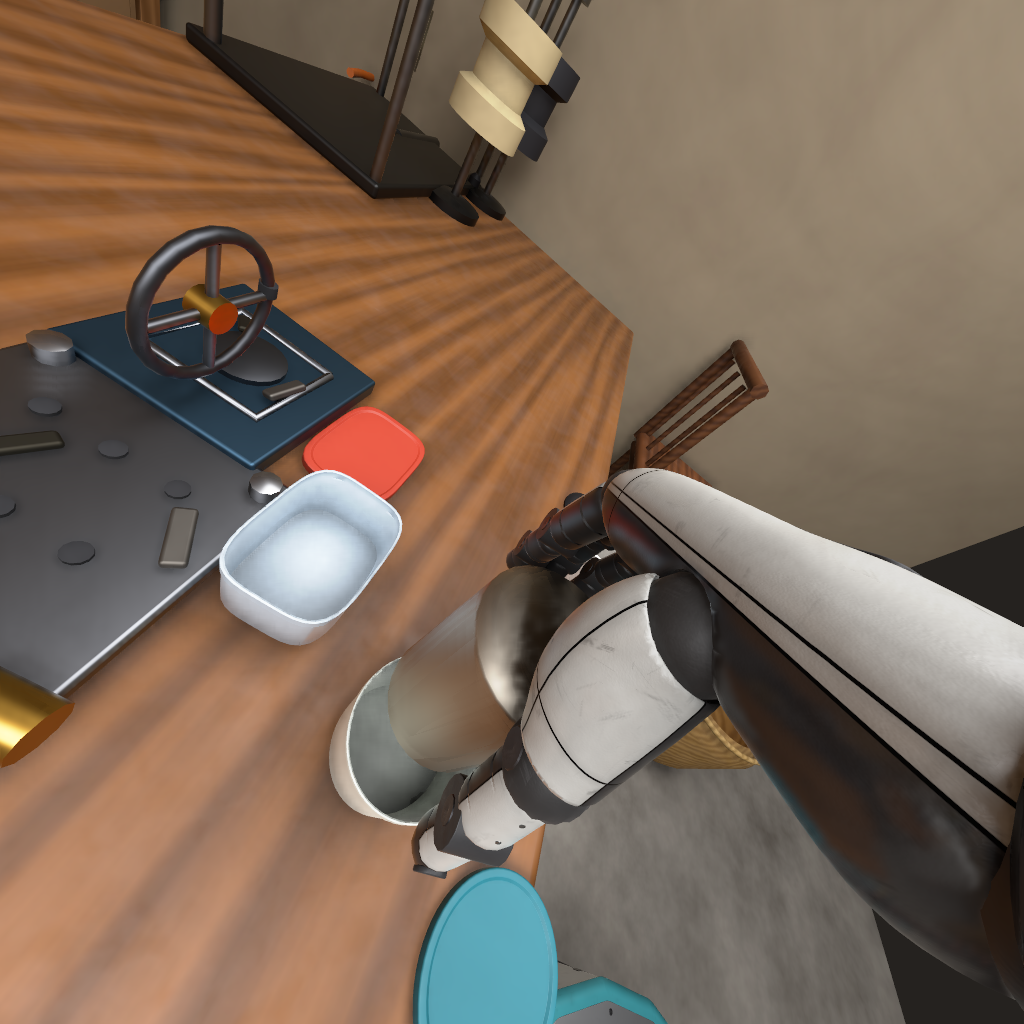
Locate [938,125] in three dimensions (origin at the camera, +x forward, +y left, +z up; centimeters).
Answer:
(102.2, -111.7, 101.2)

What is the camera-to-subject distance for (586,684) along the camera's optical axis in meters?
0.100

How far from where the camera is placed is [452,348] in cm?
66.8

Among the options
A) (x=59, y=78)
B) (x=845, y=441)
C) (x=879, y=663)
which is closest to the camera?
(x=879, y=663)

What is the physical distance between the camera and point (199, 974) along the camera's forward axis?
198 millimetres

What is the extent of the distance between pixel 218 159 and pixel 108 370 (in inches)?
20.37

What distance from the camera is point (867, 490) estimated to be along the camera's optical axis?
64.73 inches

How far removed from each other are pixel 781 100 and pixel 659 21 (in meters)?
0.391

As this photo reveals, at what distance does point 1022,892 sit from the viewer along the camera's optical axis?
4.5 centimetres

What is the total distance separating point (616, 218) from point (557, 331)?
2.192 feet

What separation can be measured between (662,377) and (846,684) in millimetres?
1733

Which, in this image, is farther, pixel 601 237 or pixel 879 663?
pixel 601 237

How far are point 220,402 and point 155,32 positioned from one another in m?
0.910

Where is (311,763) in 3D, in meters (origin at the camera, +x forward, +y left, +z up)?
(0.267, 0.137, -0.172)

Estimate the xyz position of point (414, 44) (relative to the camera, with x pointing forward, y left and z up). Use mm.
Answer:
(662, 165, 793)

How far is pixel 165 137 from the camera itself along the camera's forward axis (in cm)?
54.9

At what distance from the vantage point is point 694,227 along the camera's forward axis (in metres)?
1.283

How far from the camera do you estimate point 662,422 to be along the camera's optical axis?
1601 millimetres

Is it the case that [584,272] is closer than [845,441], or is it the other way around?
[584,272]

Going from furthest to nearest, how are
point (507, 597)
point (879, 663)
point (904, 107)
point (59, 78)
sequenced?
point (904, 107) > point (59, 78) > point (507, 597) > point (879, 663)

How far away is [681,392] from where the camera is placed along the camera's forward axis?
1.588m

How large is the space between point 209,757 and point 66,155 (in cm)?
66.0

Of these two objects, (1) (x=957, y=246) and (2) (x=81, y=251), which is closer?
(2) (x=81, y=251)
